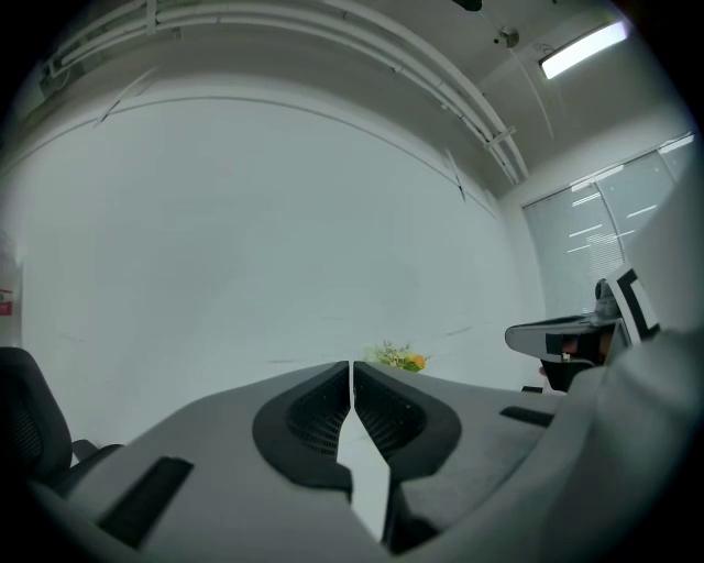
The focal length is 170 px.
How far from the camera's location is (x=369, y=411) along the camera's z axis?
0.09 meters

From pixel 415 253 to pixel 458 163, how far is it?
1569mm

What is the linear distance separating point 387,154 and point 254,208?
789 mm

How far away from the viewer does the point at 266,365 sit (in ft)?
1.23

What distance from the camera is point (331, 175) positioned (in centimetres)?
59.2

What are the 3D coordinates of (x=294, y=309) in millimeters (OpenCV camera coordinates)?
(-155, 76, 438)

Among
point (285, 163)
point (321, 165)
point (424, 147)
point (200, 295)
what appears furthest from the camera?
point (424, 147)

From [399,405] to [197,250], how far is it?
540 mm

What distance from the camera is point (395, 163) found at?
805 millimetres

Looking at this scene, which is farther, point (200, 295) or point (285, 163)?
point (285, 163)

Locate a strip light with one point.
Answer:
[584, 47]

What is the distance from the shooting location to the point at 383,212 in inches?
26.22

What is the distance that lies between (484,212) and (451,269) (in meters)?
1.13

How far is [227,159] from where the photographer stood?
42.0 cm

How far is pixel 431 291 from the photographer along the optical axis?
0.69m

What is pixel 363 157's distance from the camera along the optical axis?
27.51 inches

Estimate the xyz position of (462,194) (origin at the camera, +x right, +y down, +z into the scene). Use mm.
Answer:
(932, -736, 1144)

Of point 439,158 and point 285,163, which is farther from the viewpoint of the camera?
point 439,158
